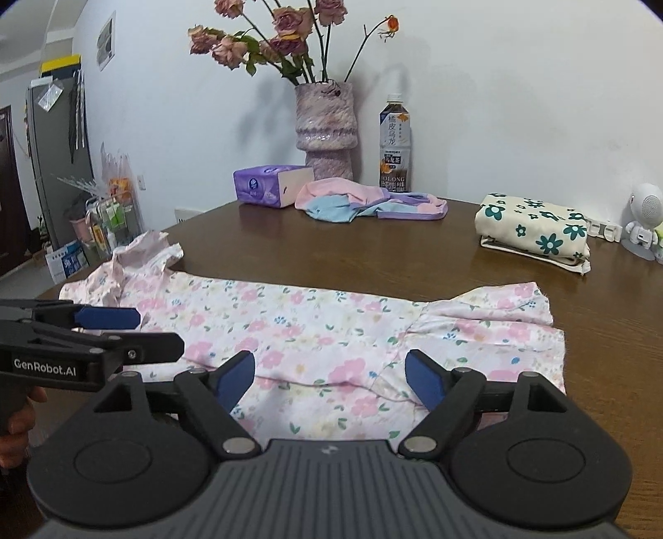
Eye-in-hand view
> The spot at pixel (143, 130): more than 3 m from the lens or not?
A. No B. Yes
A
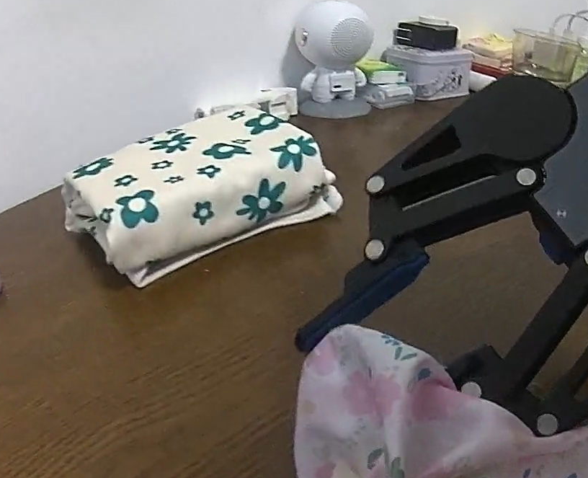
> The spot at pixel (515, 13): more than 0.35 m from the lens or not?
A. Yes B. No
A
